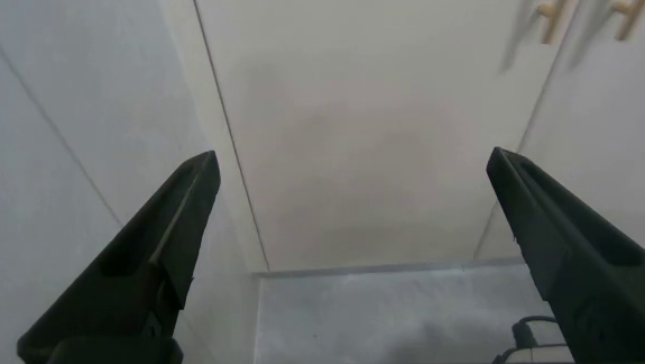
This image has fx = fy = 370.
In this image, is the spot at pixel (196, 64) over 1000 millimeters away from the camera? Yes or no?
no
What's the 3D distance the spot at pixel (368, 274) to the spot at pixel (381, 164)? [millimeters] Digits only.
327
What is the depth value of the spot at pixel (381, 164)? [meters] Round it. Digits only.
0.52
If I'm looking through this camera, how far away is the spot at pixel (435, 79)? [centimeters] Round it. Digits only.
43
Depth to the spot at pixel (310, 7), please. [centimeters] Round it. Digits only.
37
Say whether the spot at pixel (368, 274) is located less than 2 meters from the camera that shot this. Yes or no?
yes
